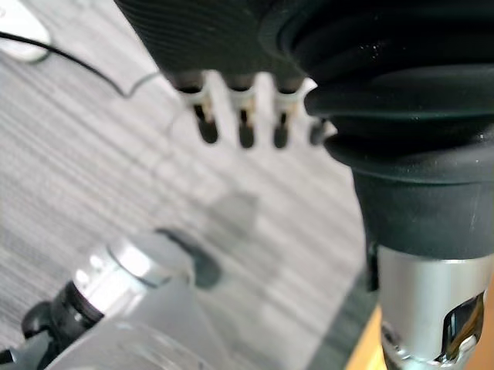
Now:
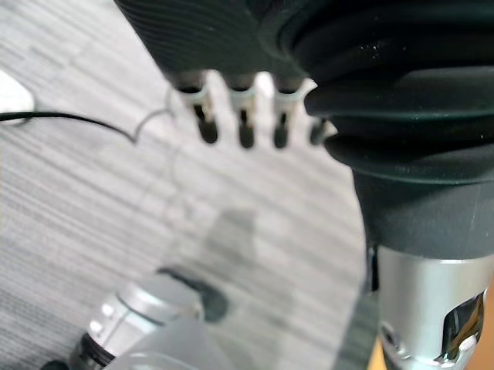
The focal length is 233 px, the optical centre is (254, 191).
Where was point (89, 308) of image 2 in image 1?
[83, 257]
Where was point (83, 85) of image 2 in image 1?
[102, 31]
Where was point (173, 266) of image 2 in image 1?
[171, 227]
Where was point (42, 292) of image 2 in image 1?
[40, 234]
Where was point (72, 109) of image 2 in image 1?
[88, 54]
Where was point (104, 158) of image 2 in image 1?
[115, 110]
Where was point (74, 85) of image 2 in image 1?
[92, 29]
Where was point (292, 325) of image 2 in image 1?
[282, 304]
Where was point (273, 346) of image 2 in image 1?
[260, 321]
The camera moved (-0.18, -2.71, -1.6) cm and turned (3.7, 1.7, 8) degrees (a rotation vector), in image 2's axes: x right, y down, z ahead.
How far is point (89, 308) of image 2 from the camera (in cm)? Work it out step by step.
In image 1: (83, 257)
Lens distortion: small
Without the rotation = (83, 257) rotated by (-3.7, -1.7, -8) degrees = (80, 300)
Shift in x = 80 - 89 = -9 px, too small to triangulate
Depth ≈ 48.3 cm
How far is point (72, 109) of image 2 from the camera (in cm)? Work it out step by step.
In image 1: (88, 54)
Lens distortion: small
Without the rotation = (88, 54) rotated by (-3.7, -1.7, -8) degrees = (67, 95)
Shift in y = 95 - 109 = -14 px
Pixels from centre = 95 - 191 = -96 px
Depth = (focal length · move down - pixels from centre · move ahead) / shift = (233 · (-2.71) - (-96) · (-1.6)) / (-14) = (-631.43 - 153.6) / (-14) = -785.03 / (-14) = 56.1 cm
